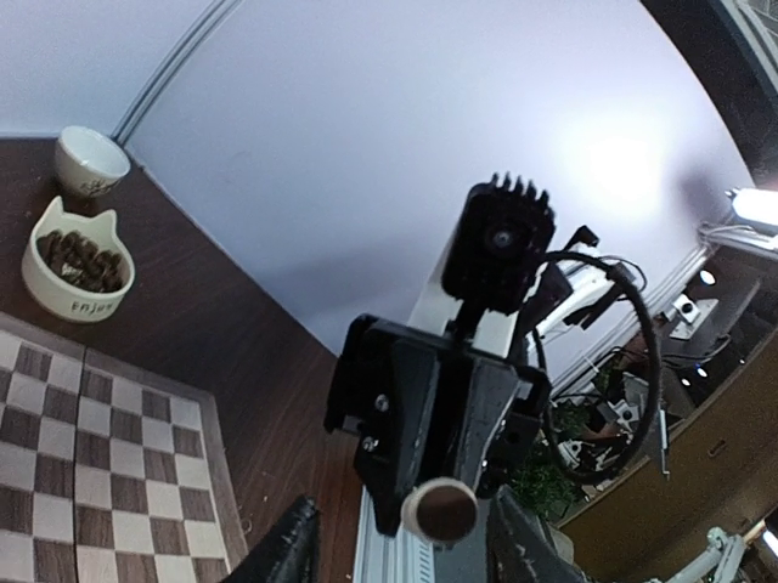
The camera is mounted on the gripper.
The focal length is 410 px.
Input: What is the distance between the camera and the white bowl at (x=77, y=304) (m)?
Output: 0.306 metres
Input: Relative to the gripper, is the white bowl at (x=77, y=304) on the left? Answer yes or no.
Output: yes
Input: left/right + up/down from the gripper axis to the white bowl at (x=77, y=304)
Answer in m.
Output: 0.310 metres left and 0.040 metres down
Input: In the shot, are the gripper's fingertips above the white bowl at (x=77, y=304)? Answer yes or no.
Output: no
